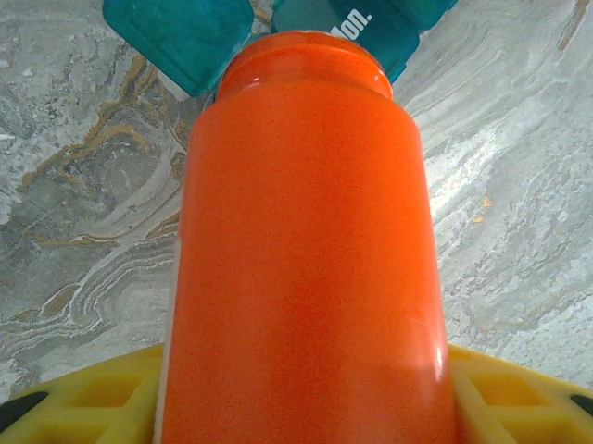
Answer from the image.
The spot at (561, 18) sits 13.9 cm from the camera.
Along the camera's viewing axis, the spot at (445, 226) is 14.8 cm out.
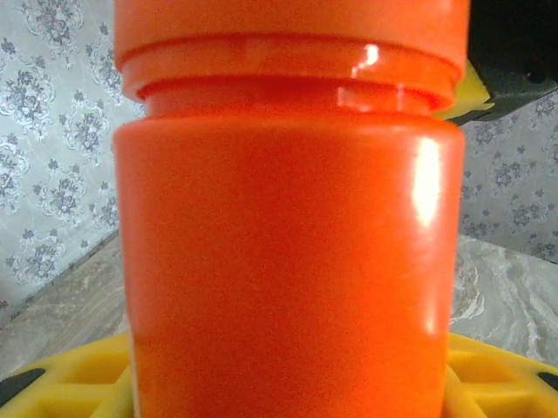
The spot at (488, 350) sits 7.0 cm from the camera.
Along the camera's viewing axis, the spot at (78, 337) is 38.8 cm out.
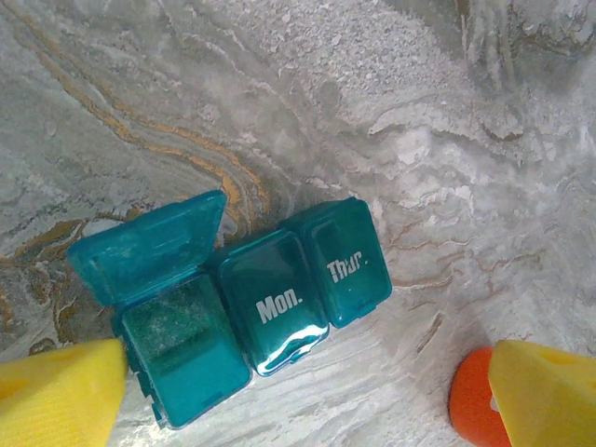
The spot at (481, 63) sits 19.5 cm from the camera.
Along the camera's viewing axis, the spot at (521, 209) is 22.0 cm out.
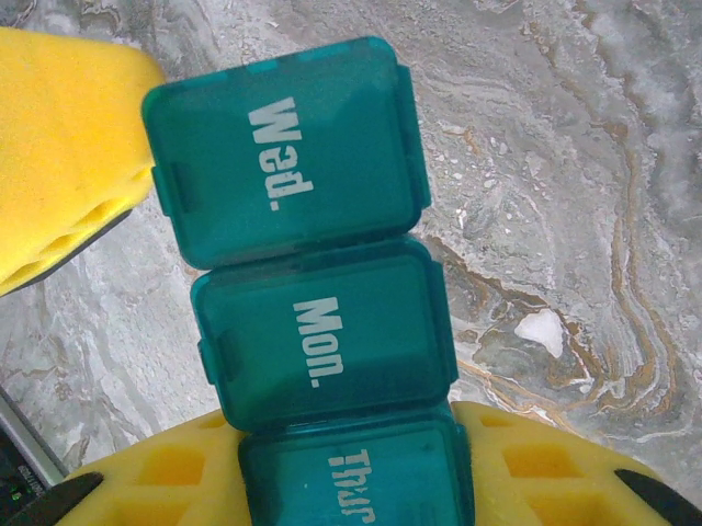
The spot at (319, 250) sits 6.6 cm from the camera.
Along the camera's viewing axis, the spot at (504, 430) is 7.6 cm out.
